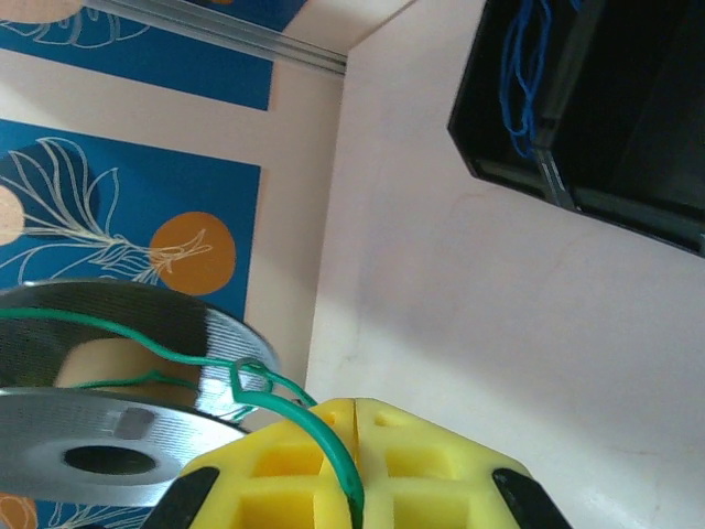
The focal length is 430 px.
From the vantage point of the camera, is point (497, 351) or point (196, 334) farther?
point (497, 351)

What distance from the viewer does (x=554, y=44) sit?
33.7cm

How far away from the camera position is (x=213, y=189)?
83.6 centimetres

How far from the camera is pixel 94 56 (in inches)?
28.69

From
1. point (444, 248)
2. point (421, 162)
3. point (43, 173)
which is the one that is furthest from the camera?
point (43, 173)

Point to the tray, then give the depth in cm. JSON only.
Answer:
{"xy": [617, 143], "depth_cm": 32.3}

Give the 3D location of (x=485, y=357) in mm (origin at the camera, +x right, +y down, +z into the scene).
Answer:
(141, 97, 450)

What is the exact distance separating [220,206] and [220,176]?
2.26 inches

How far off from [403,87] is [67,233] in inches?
24.28

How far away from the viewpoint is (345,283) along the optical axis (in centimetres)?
76.7

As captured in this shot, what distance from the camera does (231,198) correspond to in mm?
853

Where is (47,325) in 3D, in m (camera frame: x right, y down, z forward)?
(-0.178, 0.036, 0.252)

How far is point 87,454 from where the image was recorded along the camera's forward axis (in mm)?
245

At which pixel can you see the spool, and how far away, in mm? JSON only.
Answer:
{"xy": [110, 419], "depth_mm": 208}

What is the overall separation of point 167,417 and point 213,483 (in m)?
0.17

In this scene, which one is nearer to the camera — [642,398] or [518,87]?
[642,398]

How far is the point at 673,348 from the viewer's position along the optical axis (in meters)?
0.29

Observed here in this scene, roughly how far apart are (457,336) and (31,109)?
29.84 inches

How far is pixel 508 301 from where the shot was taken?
1.407 ft
